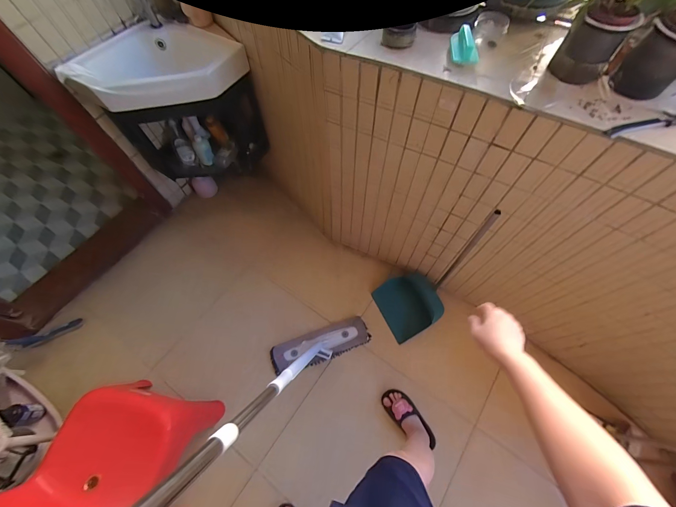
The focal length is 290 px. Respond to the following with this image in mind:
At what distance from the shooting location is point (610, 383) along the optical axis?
103.3 cm

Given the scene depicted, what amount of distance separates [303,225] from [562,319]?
1148 mm

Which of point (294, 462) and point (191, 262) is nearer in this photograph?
point (294, 462)

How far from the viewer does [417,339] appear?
1202 mm

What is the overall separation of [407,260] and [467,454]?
0.756 metres

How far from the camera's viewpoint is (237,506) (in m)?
1.007

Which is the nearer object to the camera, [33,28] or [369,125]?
[369,125]

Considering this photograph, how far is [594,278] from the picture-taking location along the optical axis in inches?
32.36

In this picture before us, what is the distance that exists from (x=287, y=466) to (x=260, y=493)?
0.402ft

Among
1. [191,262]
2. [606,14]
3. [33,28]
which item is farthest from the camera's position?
[191,262]

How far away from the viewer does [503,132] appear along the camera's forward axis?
643 mm

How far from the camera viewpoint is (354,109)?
799 mm

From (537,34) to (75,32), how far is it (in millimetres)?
1434

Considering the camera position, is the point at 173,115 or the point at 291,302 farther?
the point at 291,302

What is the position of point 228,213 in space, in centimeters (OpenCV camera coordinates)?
(-58.2, -21.2, 154.2)

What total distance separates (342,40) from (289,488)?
138.3 cm

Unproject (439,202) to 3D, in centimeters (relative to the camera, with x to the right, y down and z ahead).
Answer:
(32.0, -16.2, 91.1)

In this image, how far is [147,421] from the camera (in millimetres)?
1118

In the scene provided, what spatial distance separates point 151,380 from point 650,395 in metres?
1.803

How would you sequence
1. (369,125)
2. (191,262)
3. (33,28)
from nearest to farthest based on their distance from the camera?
(369,125)
(33,28)
(191,262)

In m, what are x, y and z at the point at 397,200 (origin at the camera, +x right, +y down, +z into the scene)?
(0.206, -0.186, 1.010)

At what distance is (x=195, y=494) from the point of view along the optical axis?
1012 millimetres

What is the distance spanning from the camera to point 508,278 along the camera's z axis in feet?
3.397
